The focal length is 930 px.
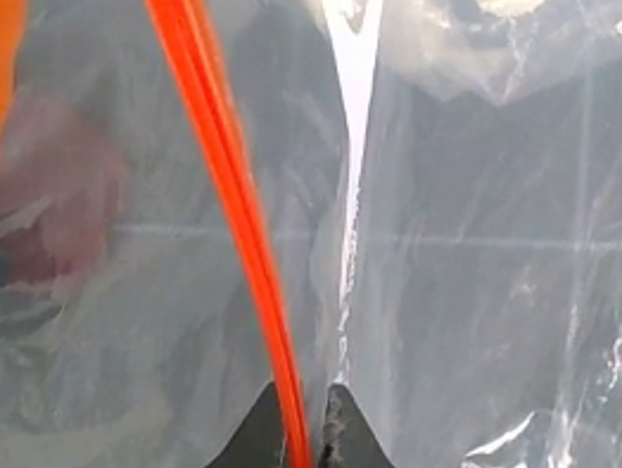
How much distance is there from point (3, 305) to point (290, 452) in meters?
0.241

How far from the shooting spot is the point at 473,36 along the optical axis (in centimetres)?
31.3

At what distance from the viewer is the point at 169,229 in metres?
0.324

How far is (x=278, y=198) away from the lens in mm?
320

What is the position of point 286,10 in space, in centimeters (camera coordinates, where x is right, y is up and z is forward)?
(-0.8, 7.3, 31.1)

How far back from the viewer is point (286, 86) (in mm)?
315

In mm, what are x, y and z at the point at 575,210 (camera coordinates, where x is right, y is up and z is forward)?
(92, 8, 323)

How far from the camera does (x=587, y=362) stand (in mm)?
330

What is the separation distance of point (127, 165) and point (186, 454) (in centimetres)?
10.5

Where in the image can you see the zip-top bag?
(509,321)

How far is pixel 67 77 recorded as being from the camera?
12.39 inches

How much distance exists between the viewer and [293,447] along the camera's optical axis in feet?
0.370

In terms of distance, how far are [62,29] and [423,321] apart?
0.516 ft

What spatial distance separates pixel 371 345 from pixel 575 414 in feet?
0.256

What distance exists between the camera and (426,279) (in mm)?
326
